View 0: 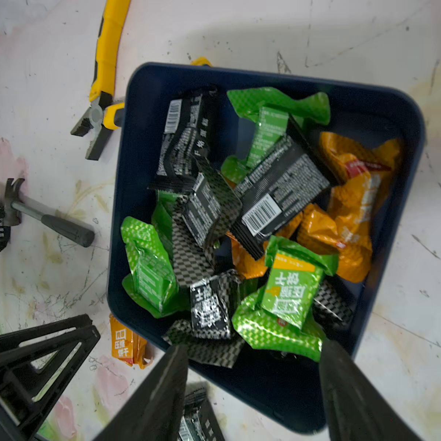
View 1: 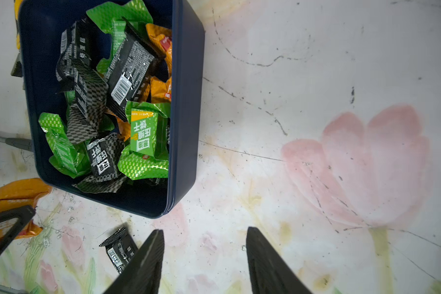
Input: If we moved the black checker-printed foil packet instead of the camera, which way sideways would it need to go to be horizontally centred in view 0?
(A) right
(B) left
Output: (B)
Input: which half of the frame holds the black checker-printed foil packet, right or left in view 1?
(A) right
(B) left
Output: (B)
